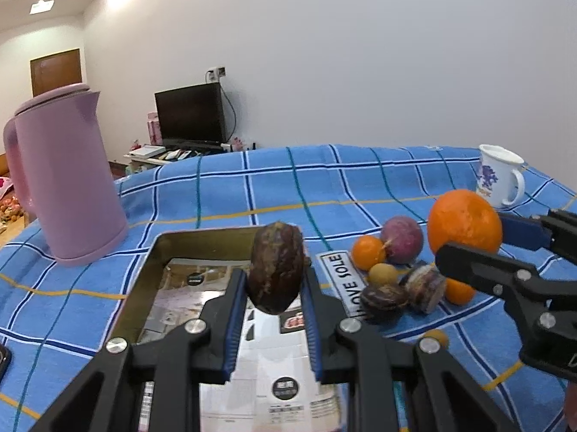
Operator: In OpenGL-style texture coordinates with v = 0 at the bottom of the image, which has the smaller v, the tall pink kettle near column 66, row 174 or the dark fruit near column 382, row 303?
a: the dark fruit b: the tall pink kettle
Robot: a
Operator: In standard image coordinates, where y grows downward, which of the lid marked LOVE SOLE near column 345, row 282 or the white flowered mug near column 496, row 176 has the smaller y value?
a: the white flowered mug b: the lid marked LOVE SOLE
Robot: a
Operator: Split the photo with one vertical cut so the wrinkled brown fruit near column 277, row 280 and the tall pink kettle near column 66, row 174 land in different parts: is the wrinkled brown fruit near column 277, row 280 in the right or left part?
a: left b: right
Robot: b
Operator: If the robot clears objects from right to left in the image, which does it pick first, the tall pink kettle near column 66, row 174 or the round purple fruit near column 402, row 239?
a: the tall pink kettle b: the round purple fruit
Robot: b
